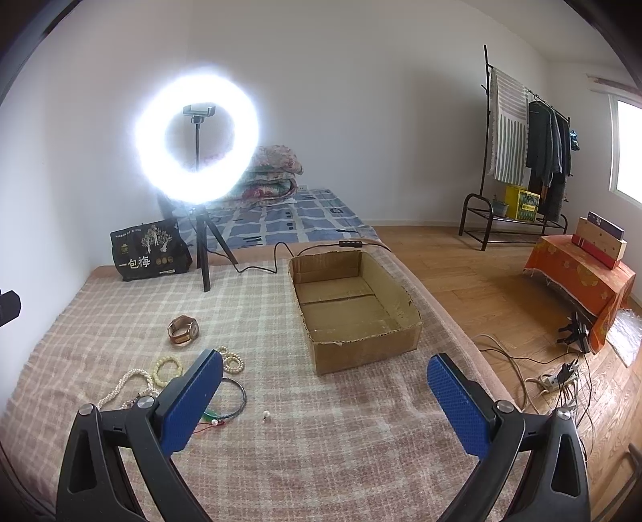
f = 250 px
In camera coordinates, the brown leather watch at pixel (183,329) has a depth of 40.2 centimeters.
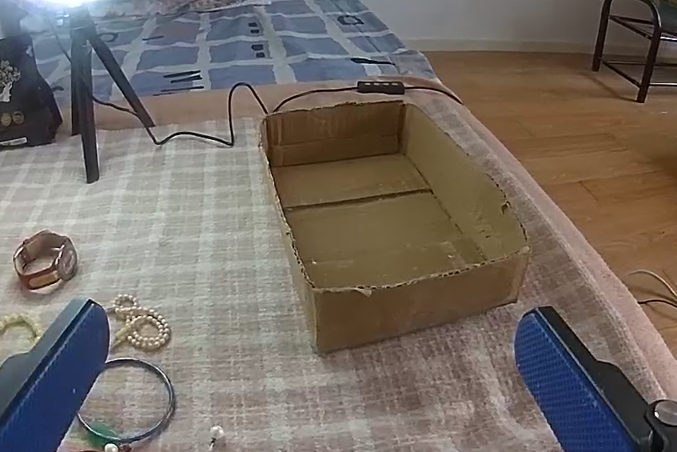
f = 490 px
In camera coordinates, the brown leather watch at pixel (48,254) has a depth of 40.8 centimeters.
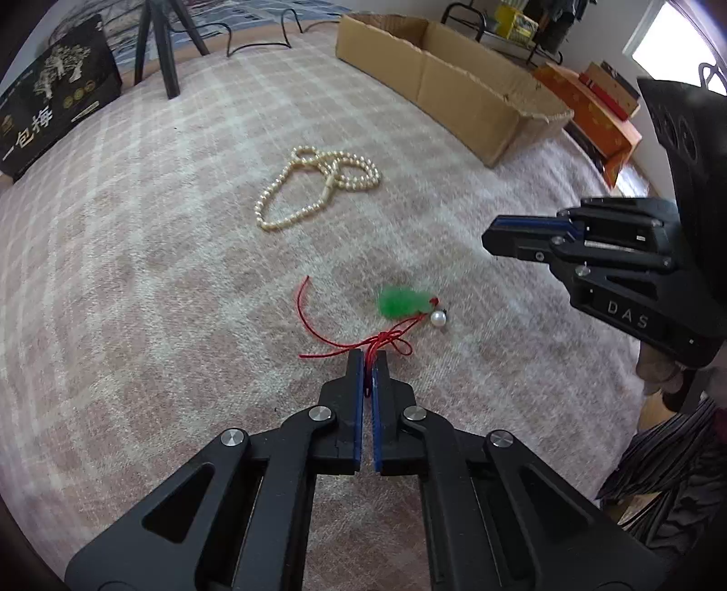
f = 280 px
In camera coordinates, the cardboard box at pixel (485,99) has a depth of 16.8 centimeters.
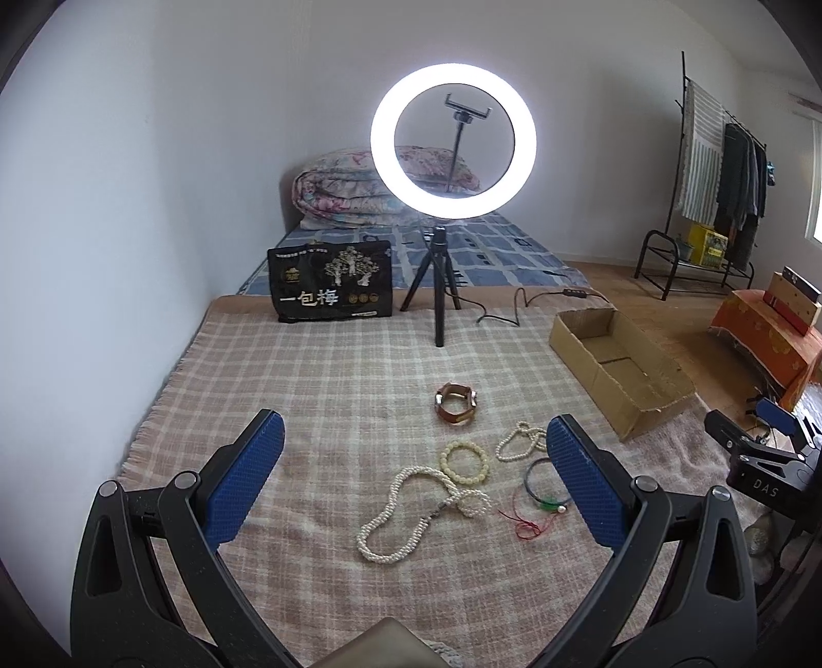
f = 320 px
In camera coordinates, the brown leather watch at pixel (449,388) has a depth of 43.8 centimeters.
